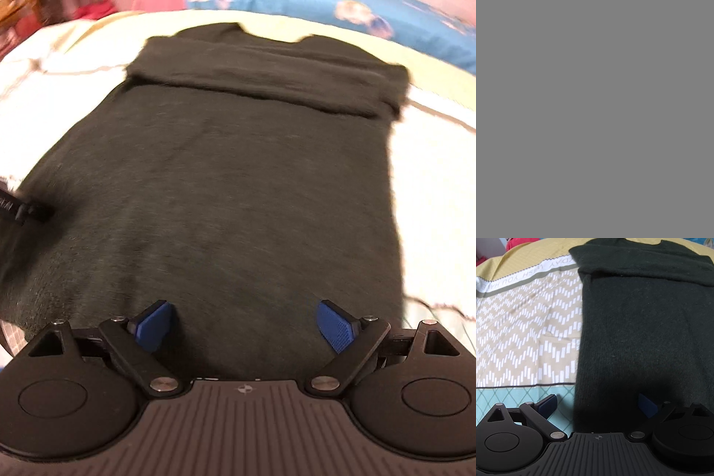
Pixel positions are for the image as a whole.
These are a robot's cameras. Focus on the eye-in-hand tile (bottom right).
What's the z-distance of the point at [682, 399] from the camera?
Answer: about 5 inches
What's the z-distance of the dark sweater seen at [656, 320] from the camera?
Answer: about 7 inches
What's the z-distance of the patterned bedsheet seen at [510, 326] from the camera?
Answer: about 9 inches
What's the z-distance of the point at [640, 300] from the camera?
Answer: about 8 inches
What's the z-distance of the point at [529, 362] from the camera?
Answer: about 8 inches
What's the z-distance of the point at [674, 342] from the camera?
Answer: about 7 inches
